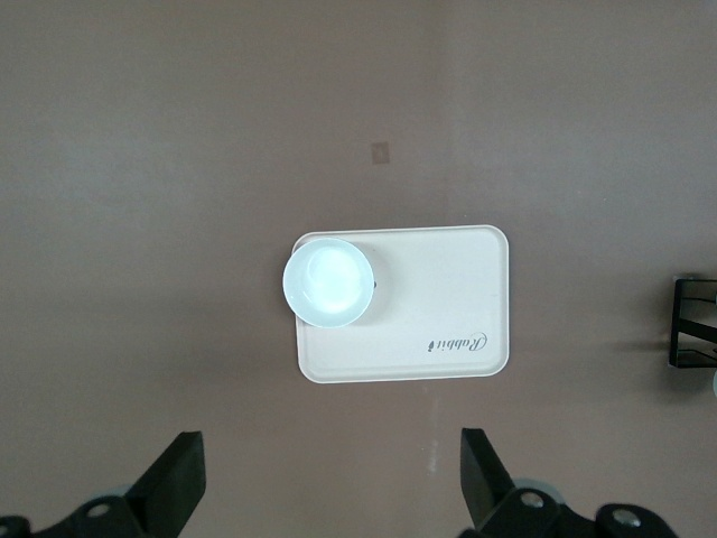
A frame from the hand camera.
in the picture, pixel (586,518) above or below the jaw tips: below
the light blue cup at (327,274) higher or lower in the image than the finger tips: higher
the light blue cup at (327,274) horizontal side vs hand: left
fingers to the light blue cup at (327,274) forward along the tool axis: 0.440 metres
